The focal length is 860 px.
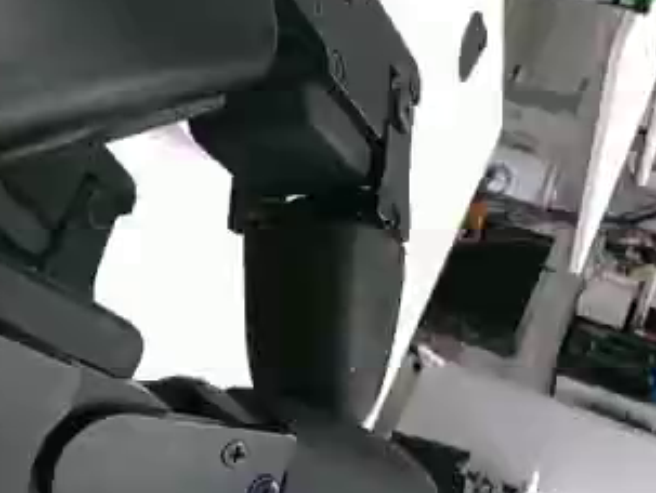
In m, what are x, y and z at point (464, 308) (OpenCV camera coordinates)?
(0.452, 0.210, 2.868)

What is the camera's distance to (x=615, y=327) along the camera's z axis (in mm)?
4890

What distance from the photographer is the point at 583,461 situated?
3.13m

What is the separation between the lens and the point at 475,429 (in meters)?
3.28

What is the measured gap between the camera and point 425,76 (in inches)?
25.58

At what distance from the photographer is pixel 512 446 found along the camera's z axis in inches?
126.93

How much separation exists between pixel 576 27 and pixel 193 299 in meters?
3.26

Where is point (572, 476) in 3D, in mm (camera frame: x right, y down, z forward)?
(899, 854, 3130)

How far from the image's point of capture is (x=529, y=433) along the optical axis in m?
3.22

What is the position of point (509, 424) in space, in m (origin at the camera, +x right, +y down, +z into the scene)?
(0.691, 0.686, 3.250)

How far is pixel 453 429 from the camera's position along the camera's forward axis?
3.31 m

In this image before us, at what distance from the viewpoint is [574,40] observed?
3386 millimetres

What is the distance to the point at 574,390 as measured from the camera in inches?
192.03
